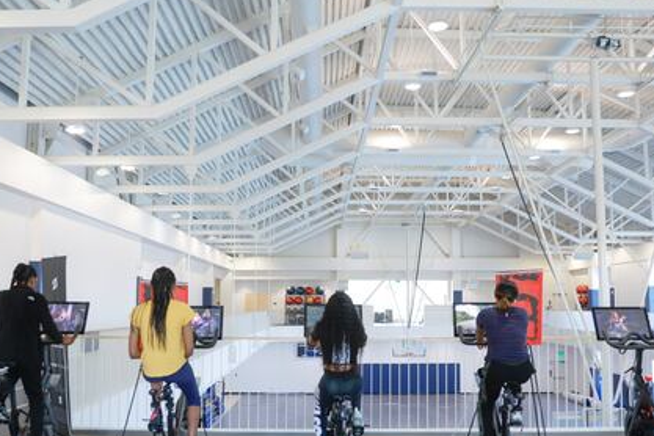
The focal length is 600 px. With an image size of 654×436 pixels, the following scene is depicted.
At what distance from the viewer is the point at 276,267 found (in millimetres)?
25411

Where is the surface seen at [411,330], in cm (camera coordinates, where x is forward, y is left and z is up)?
(1725, -243, -322)

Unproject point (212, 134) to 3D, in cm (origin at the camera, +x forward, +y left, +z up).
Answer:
(1288, 243, 177)

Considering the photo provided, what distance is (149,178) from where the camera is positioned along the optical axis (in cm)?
1465

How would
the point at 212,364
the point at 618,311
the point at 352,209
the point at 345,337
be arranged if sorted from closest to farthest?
the point at 345,337 → the point at 618,311 → the point at 212,364 → the point at 352,209

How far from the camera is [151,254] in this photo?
15623 mm

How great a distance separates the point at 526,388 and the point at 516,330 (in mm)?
13354

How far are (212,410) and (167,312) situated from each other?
11.8 m

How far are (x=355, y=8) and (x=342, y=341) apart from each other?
633 cm

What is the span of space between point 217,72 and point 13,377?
6346 millimetres

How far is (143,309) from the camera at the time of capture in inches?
157

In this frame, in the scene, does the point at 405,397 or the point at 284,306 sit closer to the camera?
the point at 405,397

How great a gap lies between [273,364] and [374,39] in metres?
13.9

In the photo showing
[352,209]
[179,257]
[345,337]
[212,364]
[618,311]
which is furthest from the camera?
[352,209]

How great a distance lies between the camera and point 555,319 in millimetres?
16988

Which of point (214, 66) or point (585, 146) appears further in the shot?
point (585, 146)

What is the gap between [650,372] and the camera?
14.5m

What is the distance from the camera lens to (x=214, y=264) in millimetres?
22399

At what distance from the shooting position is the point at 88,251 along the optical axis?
10.9 metres

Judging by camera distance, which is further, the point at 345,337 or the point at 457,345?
the point at 457,345

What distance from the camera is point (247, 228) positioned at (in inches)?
774

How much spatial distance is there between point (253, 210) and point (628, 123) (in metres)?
11.2

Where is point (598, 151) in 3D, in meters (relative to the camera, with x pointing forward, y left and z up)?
(6.91, -3.06, 0.75)
